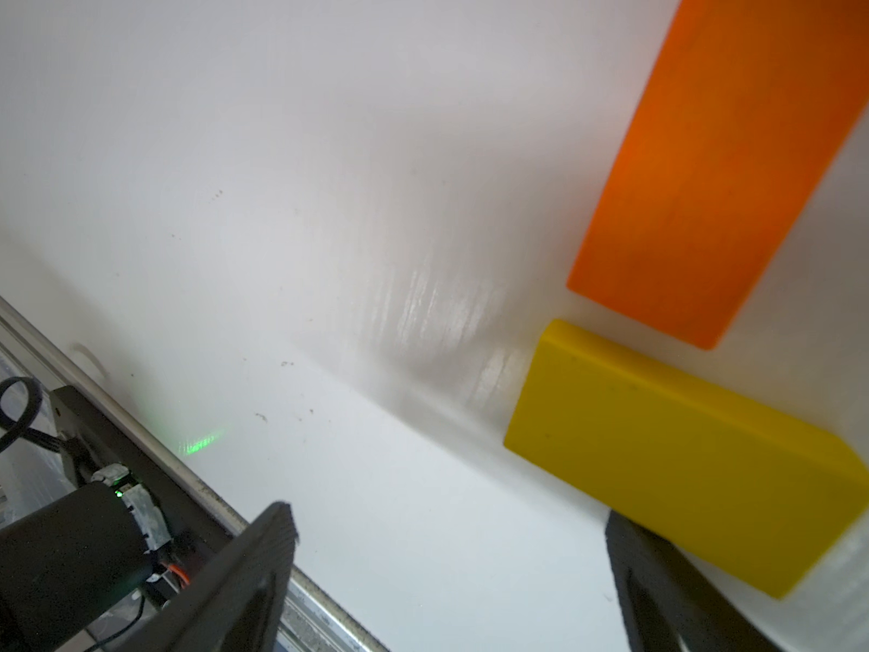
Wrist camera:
The gripper's vertical error to the orange block at pixel <768, 73>, expressed in its own frame, is 9.5 centimeters up.
The sideways and vertical offset from the gripper's axis to the short yellow block at pixel <729, 476> is 5.4 centimeters to the right and 3.3 centimeters up.
Relative to the end effector, the orange block at pixel <768, 73> falls on the right.
